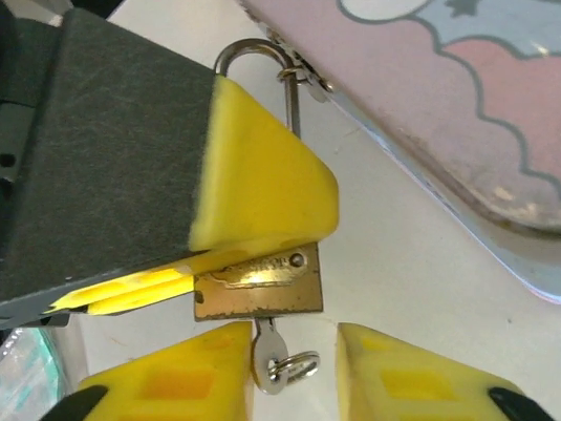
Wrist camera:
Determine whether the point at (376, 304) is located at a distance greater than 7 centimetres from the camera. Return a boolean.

True

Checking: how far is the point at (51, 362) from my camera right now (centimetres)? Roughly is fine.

21 centimetres.

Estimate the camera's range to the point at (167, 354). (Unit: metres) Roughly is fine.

0.08 metres.

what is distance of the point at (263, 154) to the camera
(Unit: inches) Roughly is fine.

3 inches.

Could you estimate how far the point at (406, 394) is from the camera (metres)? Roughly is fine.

0.07 metres.

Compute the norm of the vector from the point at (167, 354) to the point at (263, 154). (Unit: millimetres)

42 millimetres.

